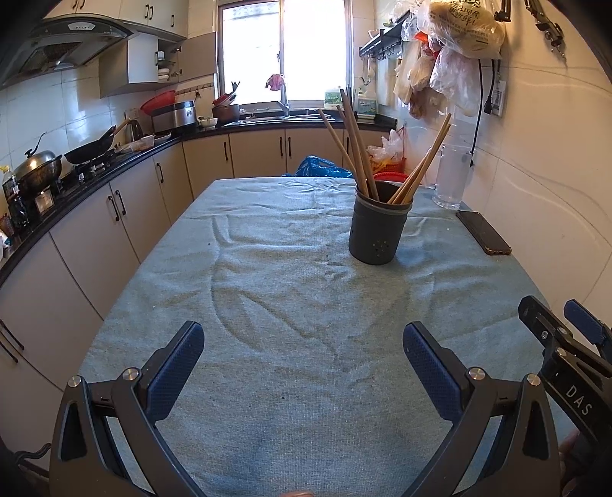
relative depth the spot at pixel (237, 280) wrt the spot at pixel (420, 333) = 21.2 cm
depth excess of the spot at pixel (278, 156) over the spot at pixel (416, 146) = 39.6 cm
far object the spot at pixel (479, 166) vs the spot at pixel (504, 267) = the spot at pixel (479, 166)
